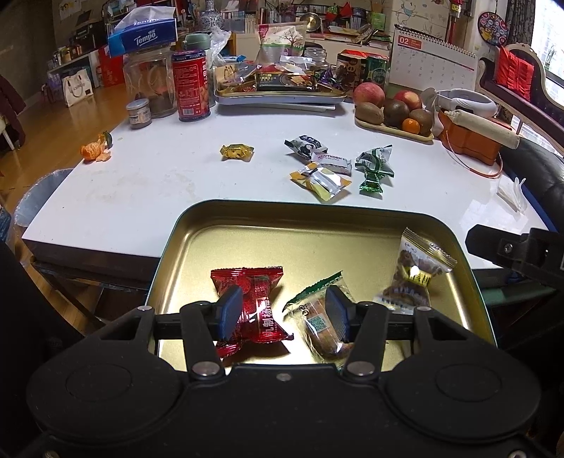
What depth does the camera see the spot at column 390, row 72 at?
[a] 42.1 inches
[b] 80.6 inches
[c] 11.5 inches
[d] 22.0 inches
[d]

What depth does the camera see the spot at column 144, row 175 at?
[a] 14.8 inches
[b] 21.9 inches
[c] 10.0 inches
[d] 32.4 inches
[a]

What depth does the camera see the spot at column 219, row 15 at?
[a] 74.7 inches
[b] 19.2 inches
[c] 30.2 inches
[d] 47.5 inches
[a]

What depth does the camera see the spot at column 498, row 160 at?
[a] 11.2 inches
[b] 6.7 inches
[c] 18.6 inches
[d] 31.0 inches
[c]

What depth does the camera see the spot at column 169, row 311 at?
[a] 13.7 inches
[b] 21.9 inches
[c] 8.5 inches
[c]

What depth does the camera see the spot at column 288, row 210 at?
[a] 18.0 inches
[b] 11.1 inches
[b]

